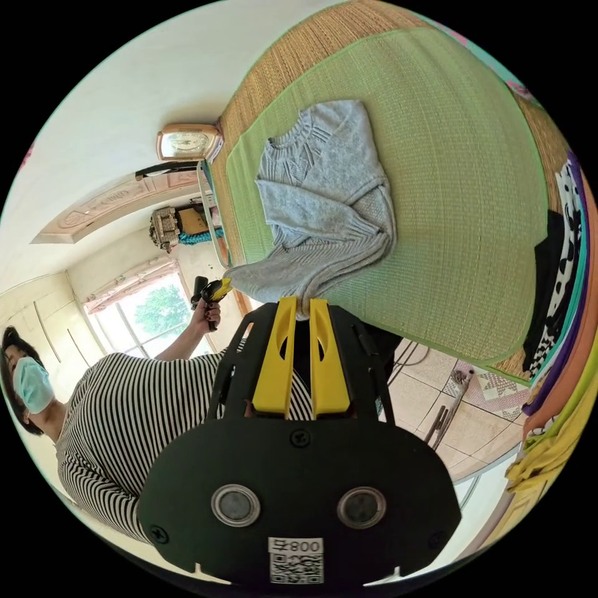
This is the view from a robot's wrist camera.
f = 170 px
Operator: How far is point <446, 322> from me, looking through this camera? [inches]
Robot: 10 in
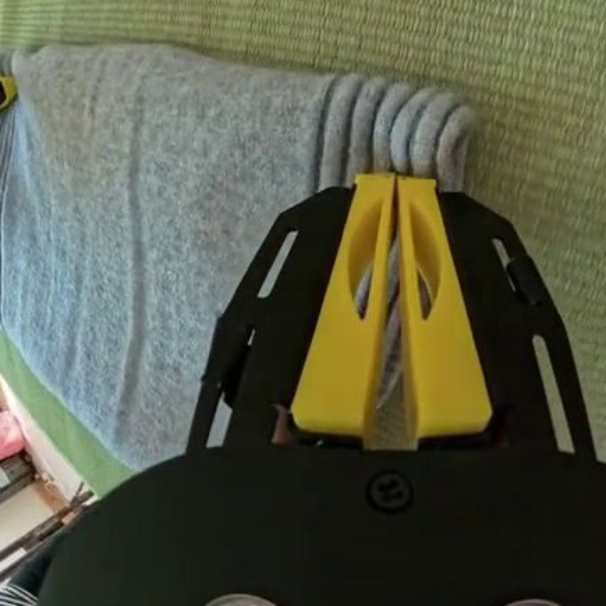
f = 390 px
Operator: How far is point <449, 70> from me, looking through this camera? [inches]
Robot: 5 in
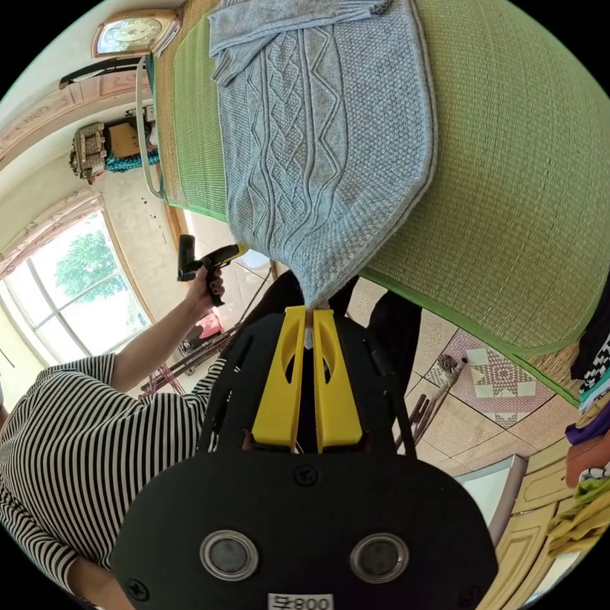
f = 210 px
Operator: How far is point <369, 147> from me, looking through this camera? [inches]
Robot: 8 in
